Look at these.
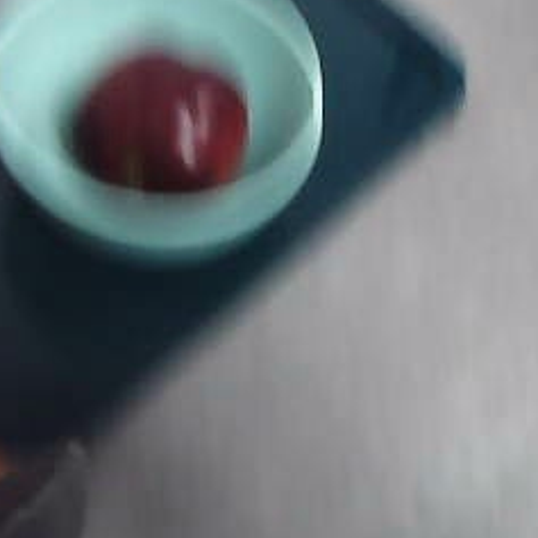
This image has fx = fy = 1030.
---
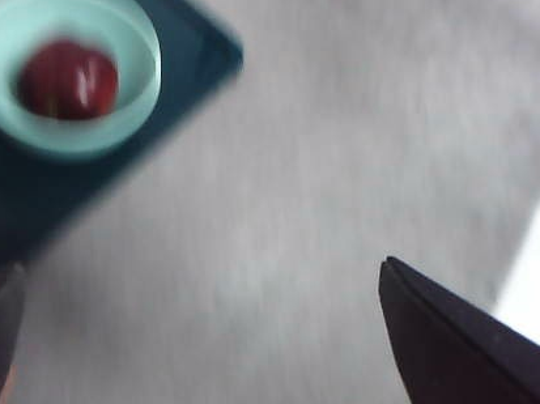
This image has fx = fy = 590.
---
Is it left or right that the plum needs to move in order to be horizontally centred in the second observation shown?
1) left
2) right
2
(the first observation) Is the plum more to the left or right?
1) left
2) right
1
